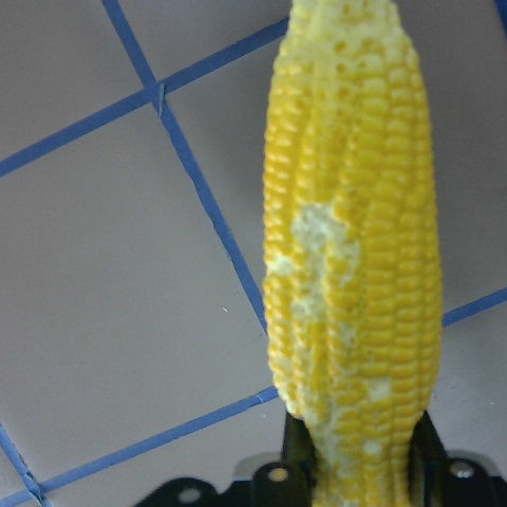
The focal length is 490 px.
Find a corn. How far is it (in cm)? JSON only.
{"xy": [352, 282], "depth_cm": 11.0}
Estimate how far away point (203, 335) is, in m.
0.381
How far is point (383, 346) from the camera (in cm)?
11.5
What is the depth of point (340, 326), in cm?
11.2
